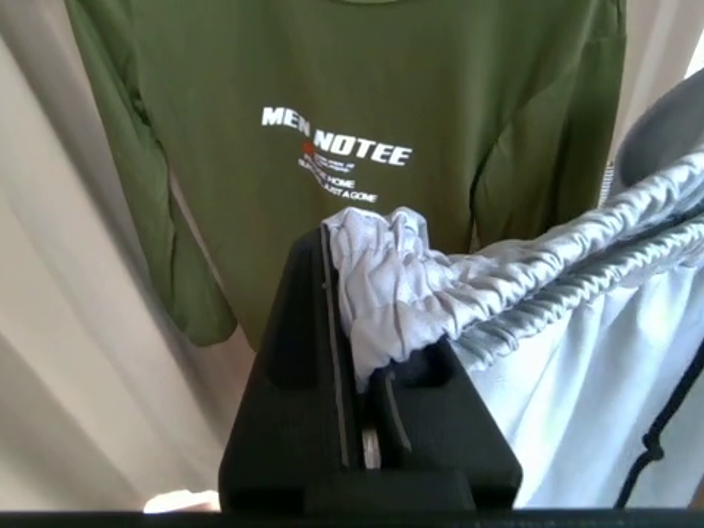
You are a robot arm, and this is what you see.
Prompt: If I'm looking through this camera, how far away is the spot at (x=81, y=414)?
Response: 28.4 in

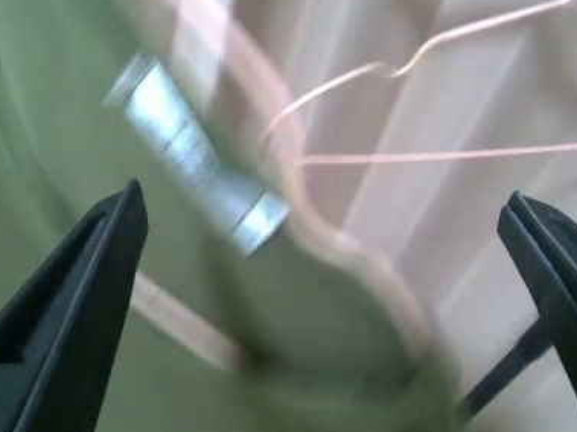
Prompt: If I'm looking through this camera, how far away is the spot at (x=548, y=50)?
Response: 20.4 in

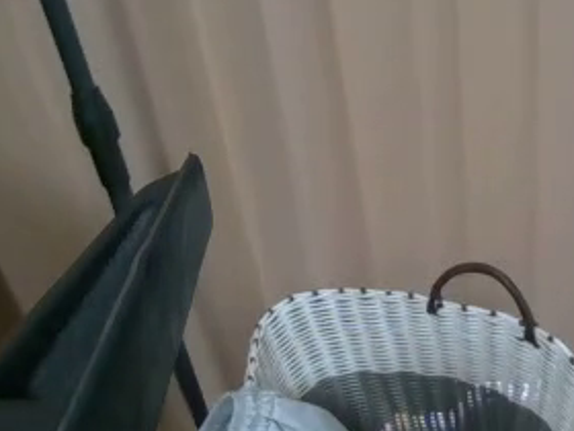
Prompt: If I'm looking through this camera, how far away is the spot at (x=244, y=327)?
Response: 38.8 in

